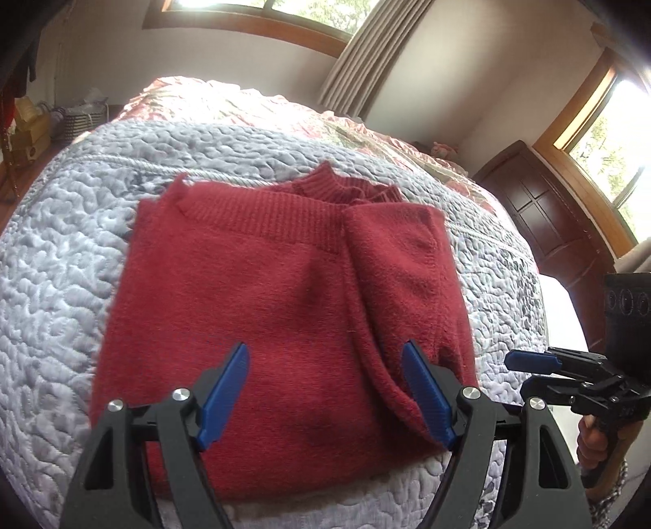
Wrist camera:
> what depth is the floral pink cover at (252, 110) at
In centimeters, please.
about 81.8 centimetres
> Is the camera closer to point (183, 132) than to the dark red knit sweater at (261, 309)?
no
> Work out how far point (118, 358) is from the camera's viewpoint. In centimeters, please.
about 11.0 centimetres
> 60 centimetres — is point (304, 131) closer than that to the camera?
no
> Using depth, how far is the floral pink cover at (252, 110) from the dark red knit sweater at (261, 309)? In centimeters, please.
about 96.9 centimetres
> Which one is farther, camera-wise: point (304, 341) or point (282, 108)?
point (282, 108)
